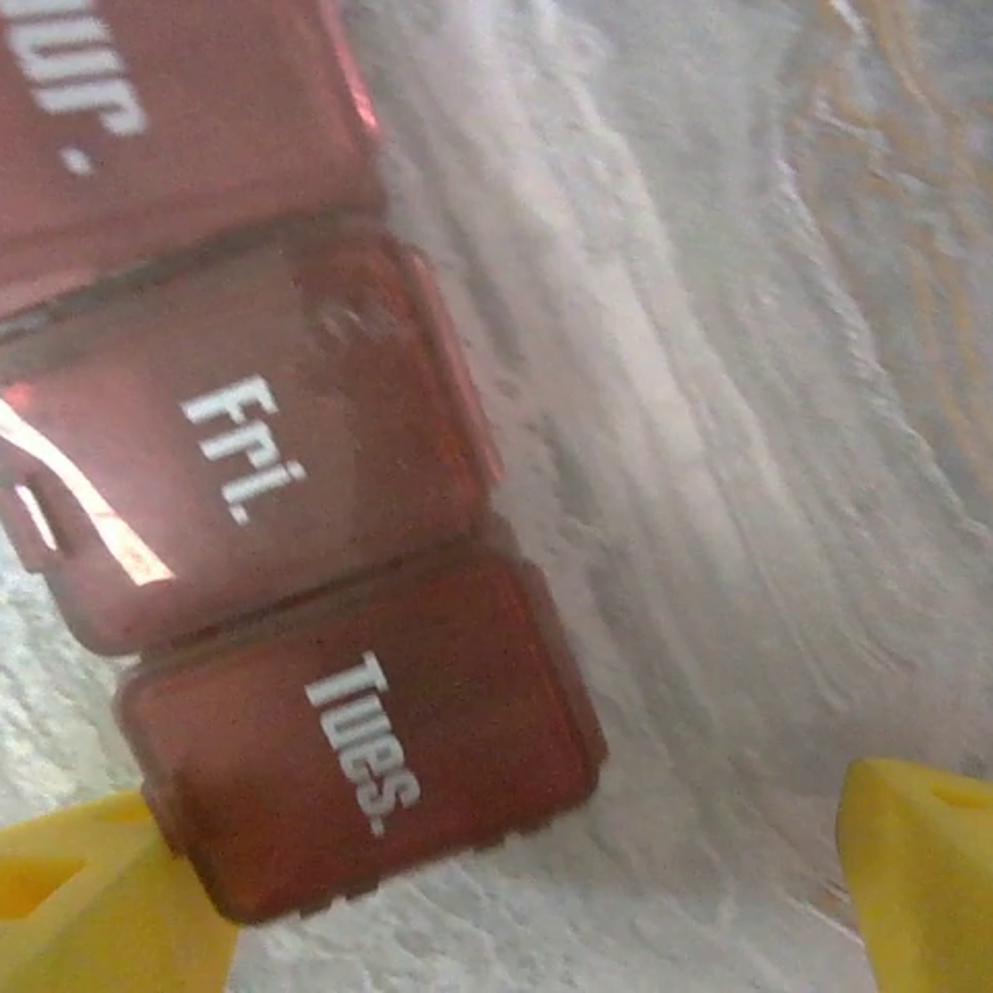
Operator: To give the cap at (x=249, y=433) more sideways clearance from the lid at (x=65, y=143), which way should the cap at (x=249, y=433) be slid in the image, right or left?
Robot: Right.
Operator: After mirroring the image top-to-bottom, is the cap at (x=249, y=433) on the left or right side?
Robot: Left.
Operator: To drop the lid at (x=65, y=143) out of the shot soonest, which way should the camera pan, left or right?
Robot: Right.
